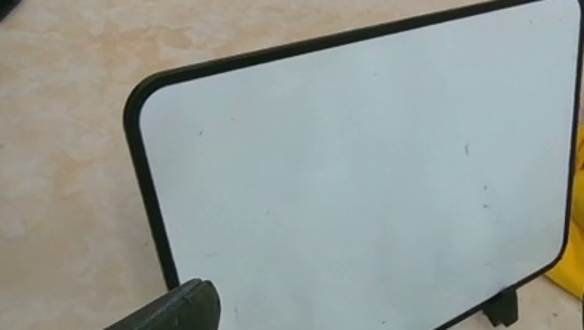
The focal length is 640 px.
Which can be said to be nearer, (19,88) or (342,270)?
(342,270)

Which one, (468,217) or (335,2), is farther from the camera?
(335,2)

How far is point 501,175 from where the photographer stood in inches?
15.77

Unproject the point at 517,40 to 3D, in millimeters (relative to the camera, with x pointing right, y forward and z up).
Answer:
(136, 373, 76)

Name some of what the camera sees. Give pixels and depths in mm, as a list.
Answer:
- whiteboard (367, 192): 348 mm

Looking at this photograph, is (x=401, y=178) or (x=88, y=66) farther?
(x=88, y=66)

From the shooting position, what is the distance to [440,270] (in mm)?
398

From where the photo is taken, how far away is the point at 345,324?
14.56 inches

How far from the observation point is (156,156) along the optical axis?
28.4 centimetres

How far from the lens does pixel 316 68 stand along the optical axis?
1.020 ft

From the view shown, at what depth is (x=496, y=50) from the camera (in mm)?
367

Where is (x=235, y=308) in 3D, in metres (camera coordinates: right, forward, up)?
(-0.028, 0.327, -0.073)

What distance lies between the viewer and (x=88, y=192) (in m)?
0.466

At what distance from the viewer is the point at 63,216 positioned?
17.78 inches

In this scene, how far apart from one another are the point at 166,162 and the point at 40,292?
0.181 m

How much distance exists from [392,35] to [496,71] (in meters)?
0.084

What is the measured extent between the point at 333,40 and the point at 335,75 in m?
0.017

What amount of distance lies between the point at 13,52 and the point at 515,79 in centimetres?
38.1
